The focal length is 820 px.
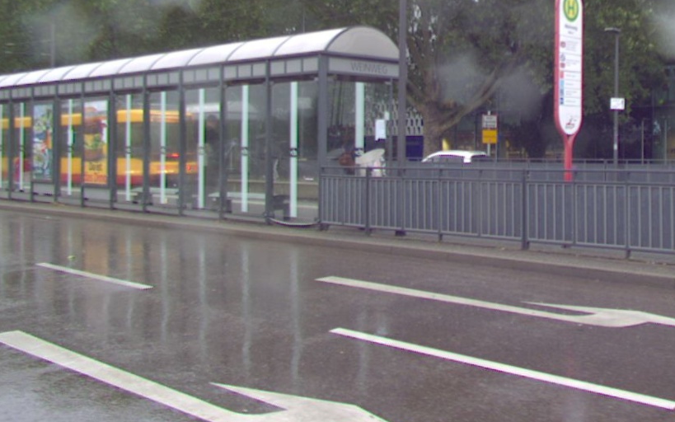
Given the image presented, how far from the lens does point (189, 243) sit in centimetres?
1298

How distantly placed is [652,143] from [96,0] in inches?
1600

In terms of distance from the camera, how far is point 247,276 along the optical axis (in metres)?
14.3

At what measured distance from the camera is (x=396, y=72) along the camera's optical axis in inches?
532

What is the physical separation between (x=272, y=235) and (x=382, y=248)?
99.6 inches

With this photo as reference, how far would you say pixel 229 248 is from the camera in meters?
12.4

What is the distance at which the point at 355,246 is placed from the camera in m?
11.1

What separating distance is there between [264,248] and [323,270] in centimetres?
114

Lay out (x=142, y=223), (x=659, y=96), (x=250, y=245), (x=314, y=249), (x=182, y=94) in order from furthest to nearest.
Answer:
(x=659, y=96)
(x=182, y=94)
(x=142, y=223)
(x=250, y=245)
(x=314, y=249)

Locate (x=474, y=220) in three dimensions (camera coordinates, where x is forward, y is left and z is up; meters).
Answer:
(10.36, -1.73, -0.13)

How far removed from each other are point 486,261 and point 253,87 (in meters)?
9.03

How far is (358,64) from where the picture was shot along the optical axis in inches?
514

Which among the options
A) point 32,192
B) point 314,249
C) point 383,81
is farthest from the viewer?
point 32,192

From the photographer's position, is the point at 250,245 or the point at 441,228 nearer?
the point at 441,228

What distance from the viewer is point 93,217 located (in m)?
17.3

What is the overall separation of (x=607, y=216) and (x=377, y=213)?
3.74 metres

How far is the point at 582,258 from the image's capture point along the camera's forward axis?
8.86m

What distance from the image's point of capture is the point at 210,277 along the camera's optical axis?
55.1 ft

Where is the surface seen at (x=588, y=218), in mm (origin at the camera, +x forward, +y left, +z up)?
(8960, -2807, -110)

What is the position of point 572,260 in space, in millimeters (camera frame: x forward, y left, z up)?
(8862, -2582, -547)

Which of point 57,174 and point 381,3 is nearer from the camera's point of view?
point 57,174

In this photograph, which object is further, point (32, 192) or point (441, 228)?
point (32, 192)

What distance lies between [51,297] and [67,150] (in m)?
3.47
